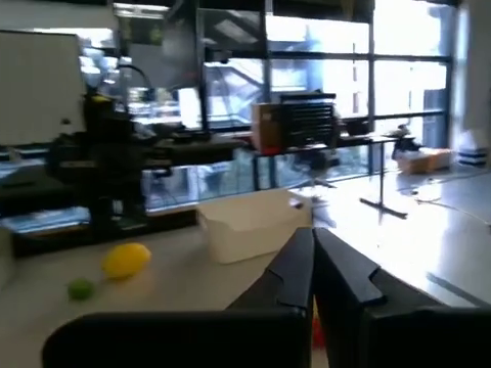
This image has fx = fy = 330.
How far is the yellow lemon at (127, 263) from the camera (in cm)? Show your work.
True span ≈ 5.2 cm
Edge pixels: (121, 244), (131, 275)
Span in the image = √((131 - 121)² + (275 - 244)²) = 33 px
Depth = focal length × true span / span in the image = 330 × 5.2 / 33 = 52.0 cm
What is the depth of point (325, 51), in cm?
423.5
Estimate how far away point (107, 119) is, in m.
0.572
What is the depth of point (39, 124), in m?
2.674
